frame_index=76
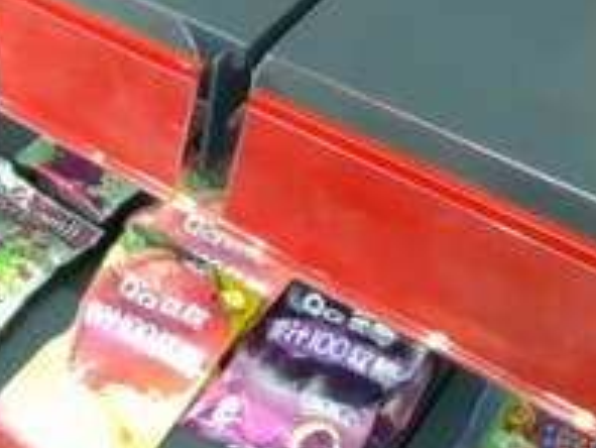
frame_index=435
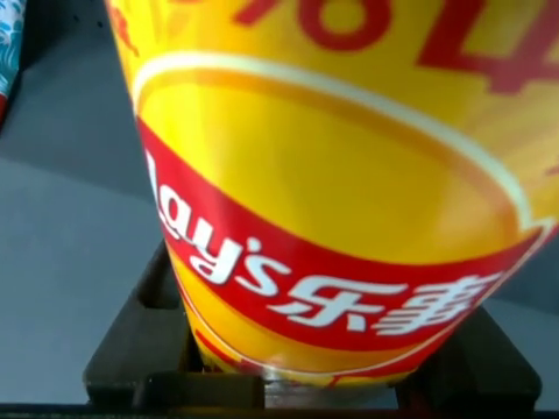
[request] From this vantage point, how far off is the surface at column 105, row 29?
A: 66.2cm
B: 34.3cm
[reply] B
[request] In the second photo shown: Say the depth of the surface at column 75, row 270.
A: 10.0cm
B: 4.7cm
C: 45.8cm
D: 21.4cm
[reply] D
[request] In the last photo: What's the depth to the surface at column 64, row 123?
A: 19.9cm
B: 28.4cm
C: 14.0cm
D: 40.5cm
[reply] B
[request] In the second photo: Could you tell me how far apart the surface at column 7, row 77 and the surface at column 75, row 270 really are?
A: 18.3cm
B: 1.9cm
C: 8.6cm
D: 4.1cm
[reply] A
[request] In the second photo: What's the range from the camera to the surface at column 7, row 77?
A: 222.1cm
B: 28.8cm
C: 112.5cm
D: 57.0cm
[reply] B
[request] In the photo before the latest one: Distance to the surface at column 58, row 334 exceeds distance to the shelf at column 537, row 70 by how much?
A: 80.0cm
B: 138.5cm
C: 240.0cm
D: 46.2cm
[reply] D
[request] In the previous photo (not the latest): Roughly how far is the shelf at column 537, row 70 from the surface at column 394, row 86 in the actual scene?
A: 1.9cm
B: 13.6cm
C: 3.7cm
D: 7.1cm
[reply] C
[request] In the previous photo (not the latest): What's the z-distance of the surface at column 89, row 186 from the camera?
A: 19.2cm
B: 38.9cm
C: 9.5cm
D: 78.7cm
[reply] D
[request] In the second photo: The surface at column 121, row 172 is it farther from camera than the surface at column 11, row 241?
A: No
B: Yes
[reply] B
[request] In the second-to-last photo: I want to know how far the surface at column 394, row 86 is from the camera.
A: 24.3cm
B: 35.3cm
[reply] A
